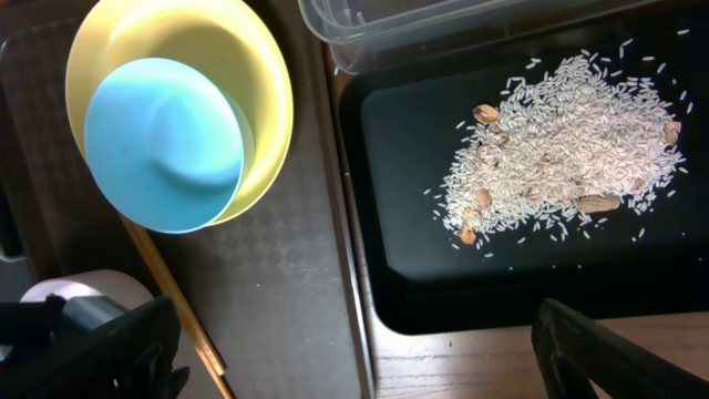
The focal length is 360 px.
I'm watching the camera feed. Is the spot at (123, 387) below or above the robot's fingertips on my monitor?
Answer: Below
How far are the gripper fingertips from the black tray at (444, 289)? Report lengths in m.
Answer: 0.215
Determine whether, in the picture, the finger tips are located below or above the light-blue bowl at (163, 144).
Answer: Below
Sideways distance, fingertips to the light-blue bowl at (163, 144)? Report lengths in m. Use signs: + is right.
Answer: -0.156
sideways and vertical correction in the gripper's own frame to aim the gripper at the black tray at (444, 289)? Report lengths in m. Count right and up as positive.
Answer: (0.075, -0.118)
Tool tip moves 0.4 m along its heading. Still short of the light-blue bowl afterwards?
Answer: No
